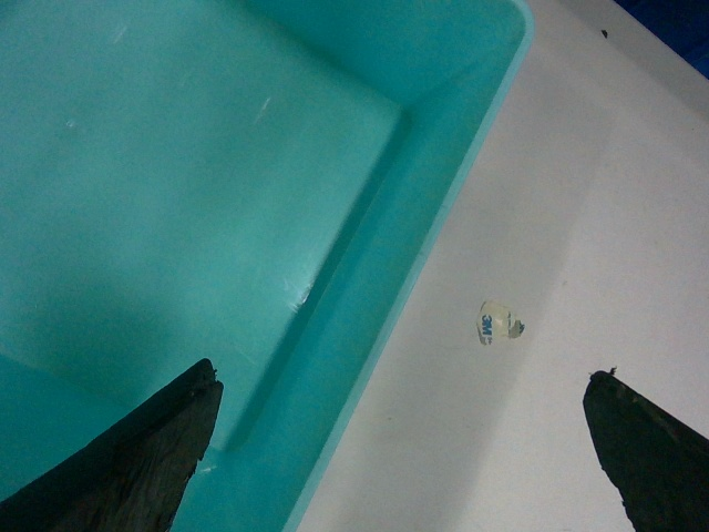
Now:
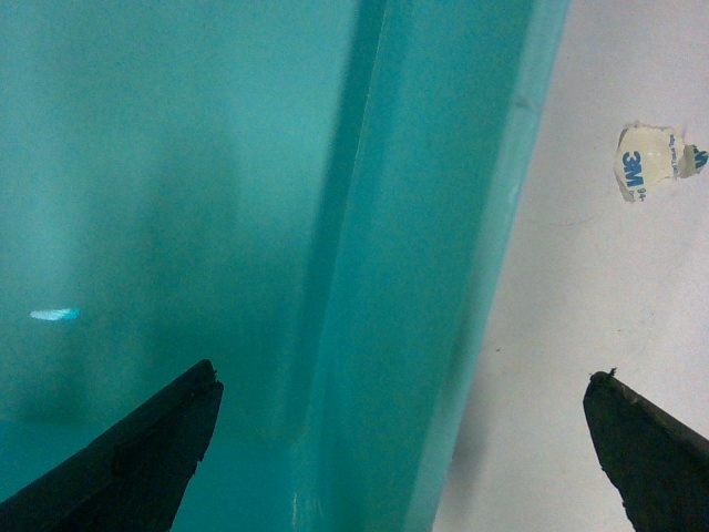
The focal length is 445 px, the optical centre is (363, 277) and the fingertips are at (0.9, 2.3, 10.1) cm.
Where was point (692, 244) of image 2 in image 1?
[514, 378]
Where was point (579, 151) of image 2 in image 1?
[459, 308]
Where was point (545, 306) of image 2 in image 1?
[425, 396]
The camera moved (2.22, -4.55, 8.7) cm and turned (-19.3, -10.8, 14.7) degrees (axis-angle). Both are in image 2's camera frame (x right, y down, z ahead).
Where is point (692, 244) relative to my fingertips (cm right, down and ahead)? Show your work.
Same point in image 1: (514, 378)
Lens distortion: small
With the camera's turn undone = (514, 378) rotated by (19.3, 10.8, -14.7) degrees = (617, 173)
Parallax in x = 617 − 692 = -75 px
Pixels from centre = 617 − 363 = 254 px
Depth = (focal length × move right − pixels from centre × move ahead) / parallax = (445 × 2.22 − 254 × 8.7) / (-75) = (987.9 − 2209.8) / (-75) = -1221.9 / (-75) = 16.3 cm
Right of the camera = (x − centre x) × depth / focal length = (692 − 363) × 16.3 / 445 = 12.1 cm
Down from the camera = (y − centre y) × depth / focal length = (244 − 277) × 16.3 / 445 = -1.2 cm
Offset = (right, down, depth) − fingertips = (12.1, -1.2, 16.3) − (0.9, 2.3, 10.1) = (11.2, -3.5, 6.2) cm
Would closing now pinch that exact spot? no
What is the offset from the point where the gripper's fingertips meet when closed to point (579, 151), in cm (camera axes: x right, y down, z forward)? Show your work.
Same point in image 1: (459, 308)
Lens distortion: small
With the camera's turn undone = (459, 308) rotated by (19.3, 10.8, -14.7) degrees = (543, 113)
Parallax in y = 113 − 151 = -38 px
Pixels from centre = 113 − 277 = -164 px
Depth = (focal length × move down − pixels from centre × move ahead) / parallax = (445 × (-4.55) − (-164) × 8.7) / (-38) = (-2024.75 − (-1426.8)) / (-38) = -597.95 / (-38) = 15.7 cm
Right of the camera = (x − centre x) × depth / focal length = (579 − 363) × 15.7 / 445 = 7.6 cm
Down from the camera = (y − centre y) × depth / focal length = (151 − 277) × 15.7 / 445 = -4.4 cm
Offset = (right, down, depth) − fingertips = (7.6, -4.4, 15.7) − (0.9, 2.3, 10.1) = (6.7, -6.7, 5.6) cm
Would closing now pinch that exact spot? no
